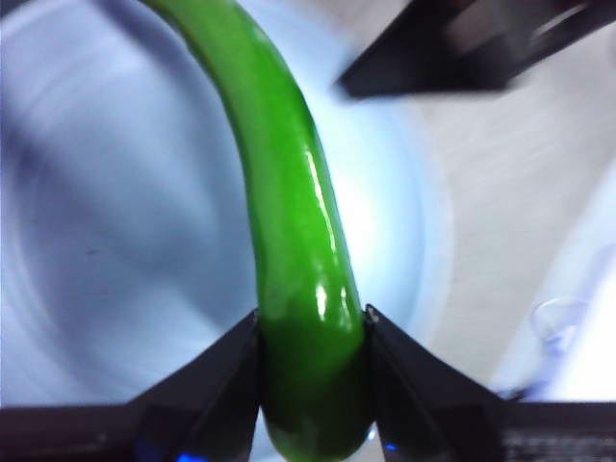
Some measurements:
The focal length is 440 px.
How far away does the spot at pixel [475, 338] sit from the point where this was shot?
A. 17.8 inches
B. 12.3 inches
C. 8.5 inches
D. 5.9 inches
B. 12.3 inches
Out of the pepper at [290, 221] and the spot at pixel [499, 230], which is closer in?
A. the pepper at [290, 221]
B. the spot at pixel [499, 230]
A. the pepper at [290, 221]
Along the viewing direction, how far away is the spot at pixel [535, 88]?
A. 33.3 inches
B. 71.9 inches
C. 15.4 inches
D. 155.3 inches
C. 15.4 inches
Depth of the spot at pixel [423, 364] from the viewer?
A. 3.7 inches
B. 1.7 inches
A. 3.7 inches
